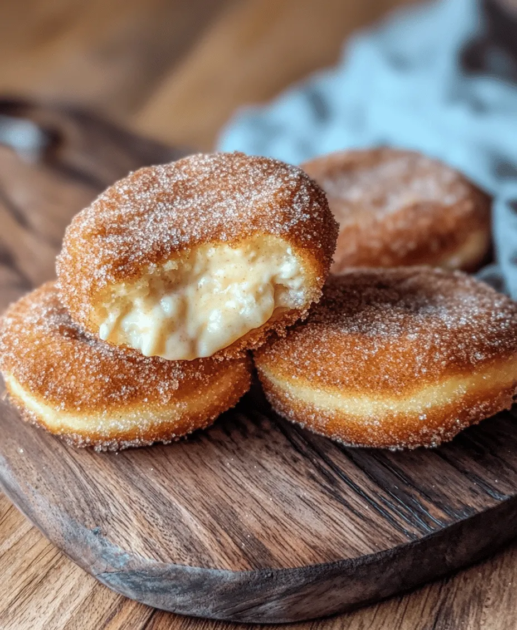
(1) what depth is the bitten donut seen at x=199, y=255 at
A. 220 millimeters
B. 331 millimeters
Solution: B. 331 millimeters
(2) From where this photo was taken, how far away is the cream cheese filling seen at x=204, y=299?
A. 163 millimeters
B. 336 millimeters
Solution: B. 336 millimeters
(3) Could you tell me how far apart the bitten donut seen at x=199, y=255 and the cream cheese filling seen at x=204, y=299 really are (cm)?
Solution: 1.4 centimeters
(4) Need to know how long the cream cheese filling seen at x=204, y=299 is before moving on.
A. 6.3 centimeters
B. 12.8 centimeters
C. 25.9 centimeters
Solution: A. 6.3 centimeters
